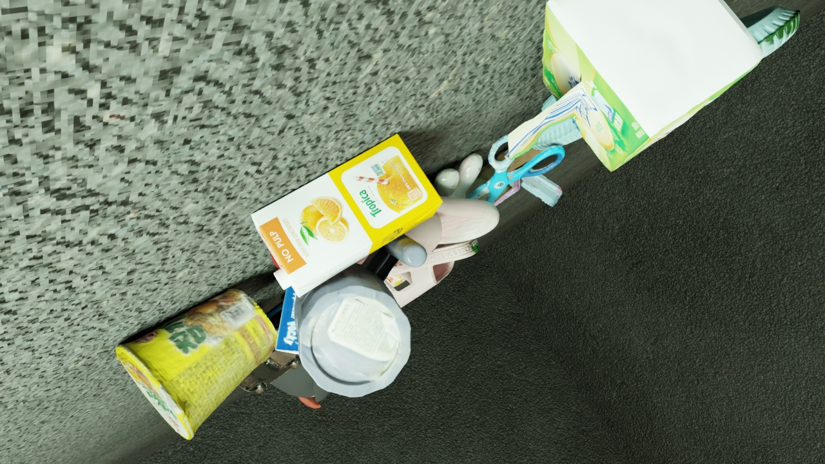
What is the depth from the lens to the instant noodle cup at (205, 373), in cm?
51.4
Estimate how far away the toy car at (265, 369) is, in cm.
68.9
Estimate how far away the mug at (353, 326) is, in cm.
45.3
